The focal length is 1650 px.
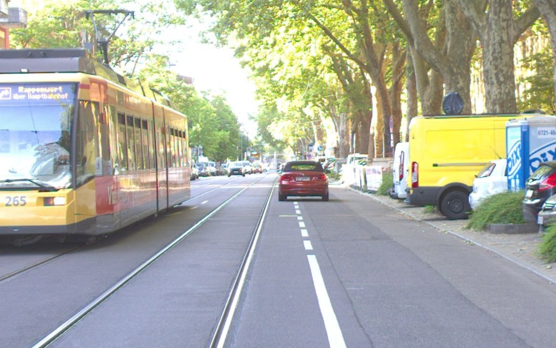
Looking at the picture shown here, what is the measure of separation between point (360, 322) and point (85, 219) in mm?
12763

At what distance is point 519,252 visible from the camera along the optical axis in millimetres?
26324

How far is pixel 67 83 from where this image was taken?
2788 cm

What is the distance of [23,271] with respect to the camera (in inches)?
885

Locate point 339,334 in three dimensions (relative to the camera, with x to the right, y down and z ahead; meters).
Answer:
(0.52, 1.35, 13.96)

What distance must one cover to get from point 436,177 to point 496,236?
9.01 metres

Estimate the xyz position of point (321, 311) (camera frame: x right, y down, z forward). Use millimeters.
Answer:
(430, 1337, 16254)

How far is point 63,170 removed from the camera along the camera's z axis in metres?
27.5

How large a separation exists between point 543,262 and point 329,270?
3.82 metres

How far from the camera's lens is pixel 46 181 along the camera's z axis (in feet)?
90.1

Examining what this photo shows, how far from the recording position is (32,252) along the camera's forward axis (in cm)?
2773

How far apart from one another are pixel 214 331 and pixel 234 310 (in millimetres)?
2181

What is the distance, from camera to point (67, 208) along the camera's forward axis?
27190mm

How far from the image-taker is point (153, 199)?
3476 centimetres

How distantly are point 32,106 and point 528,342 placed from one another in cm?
1550

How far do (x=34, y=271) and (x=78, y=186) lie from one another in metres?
5.10

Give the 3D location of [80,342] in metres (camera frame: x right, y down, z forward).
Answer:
(-1.64, 1.39, 13.82)

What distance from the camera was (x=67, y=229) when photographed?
27.2 metres
